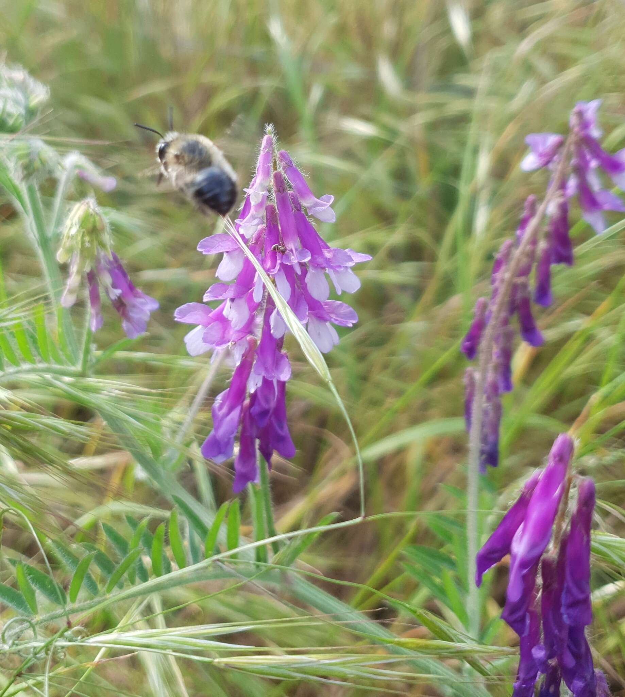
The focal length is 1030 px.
The vetch flower cluster @ [258, 313] lies at roughly 18 cm from the camera.
The hairy flower stem @ [480, 383] lies at roughly 19 cm from the camera.
The longest measurement of the vetch flower cluster @ [258, 313] is around 6 cm.
The width of the vetch flower cluster @ [258, 313] is 3 cm.
